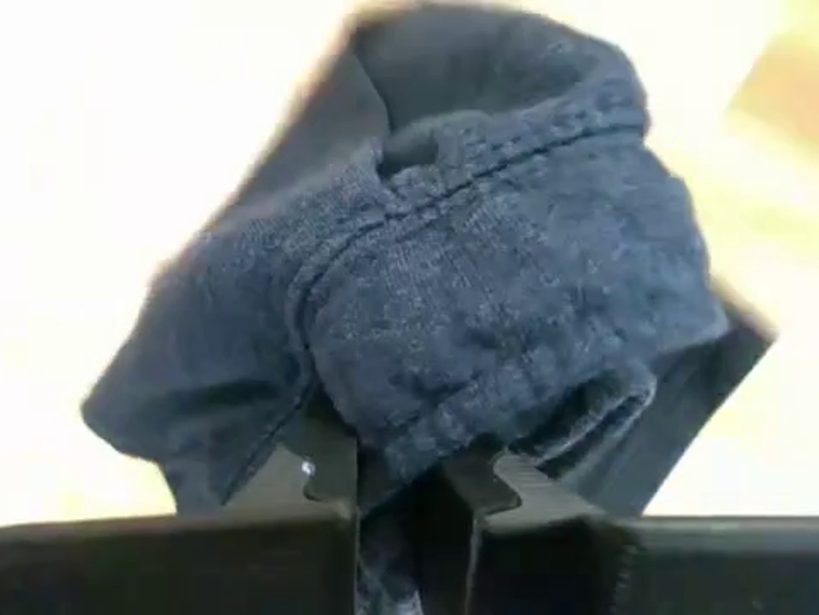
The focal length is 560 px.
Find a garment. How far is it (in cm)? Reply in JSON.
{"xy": [444, 272], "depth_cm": 9.9}
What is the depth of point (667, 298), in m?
0.100
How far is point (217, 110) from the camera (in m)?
0.203
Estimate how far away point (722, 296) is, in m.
0.207
